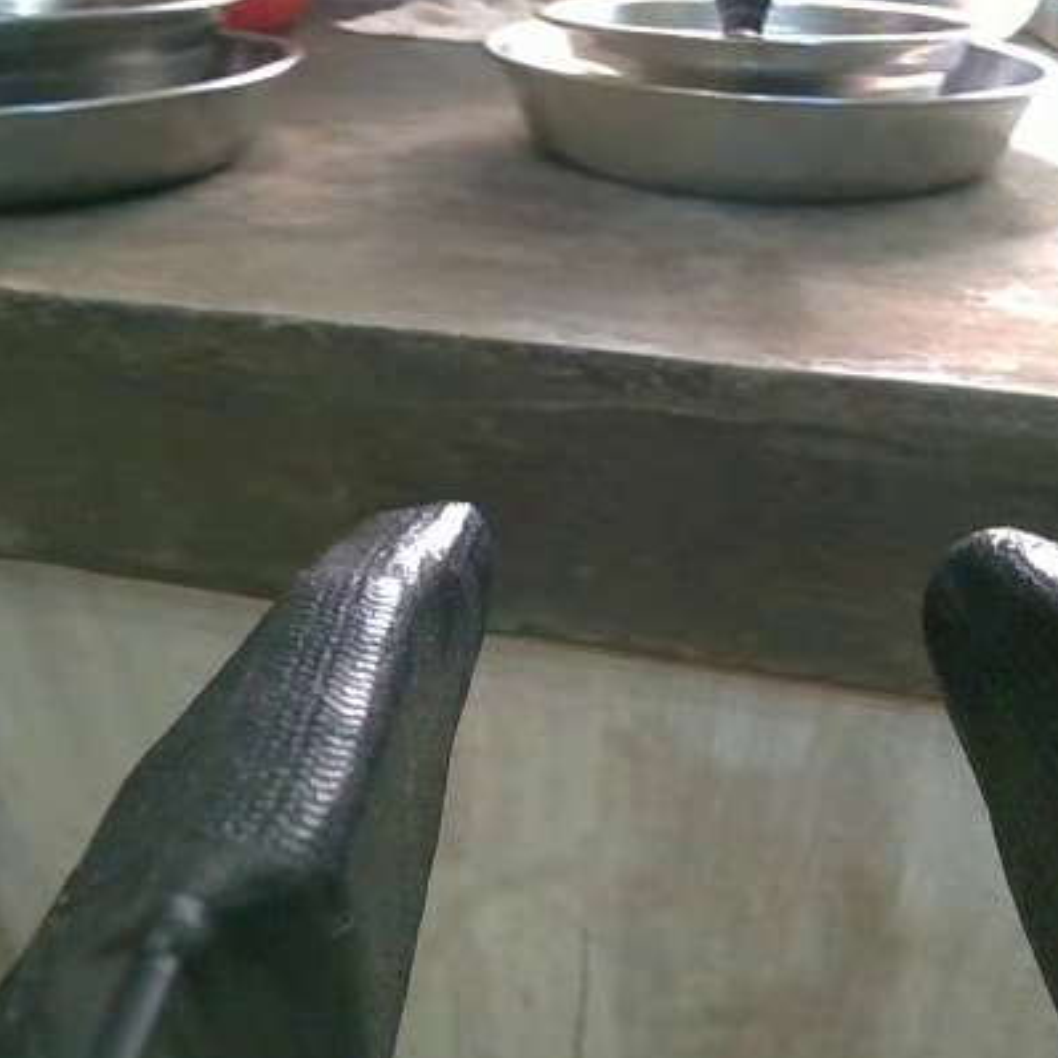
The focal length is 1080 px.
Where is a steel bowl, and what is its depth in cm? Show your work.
Position in the image: (886, 142)
Opposite edges: (519, 105), (1010, 128)
Span in the image = √((1010 − 519)² + (128 − 105)²) = 492 px
Real span ≈ 15.2 cm
Distance = focal length × real span / span in the image = 1080 × 15.2 / 492 = 33.4 cm
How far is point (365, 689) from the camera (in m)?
0.07
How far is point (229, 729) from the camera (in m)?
0.06
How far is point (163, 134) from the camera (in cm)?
30.2
